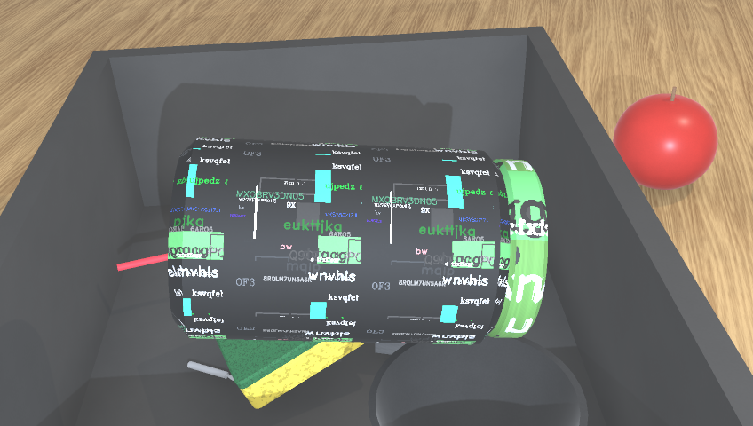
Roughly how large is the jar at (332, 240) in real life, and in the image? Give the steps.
True size: about 14.2 cm
Edges: (169, 237), (547, 245)
Size in pixels = sqrt((547 - 169)^2 + (245 - 237)^2) = 378 px
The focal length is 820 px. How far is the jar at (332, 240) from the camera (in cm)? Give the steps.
Depth = focal length * true size / size in pixels = 820 * 14.2 / 378 = 30.8 cm
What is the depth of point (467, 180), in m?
0.315
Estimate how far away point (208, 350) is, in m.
0.470
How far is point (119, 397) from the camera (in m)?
0.443
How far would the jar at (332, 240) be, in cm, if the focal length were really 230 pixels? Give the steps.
Depth = focal length * true size / size in pixels = 230 * 14.2 / 378 = 8.6 cm
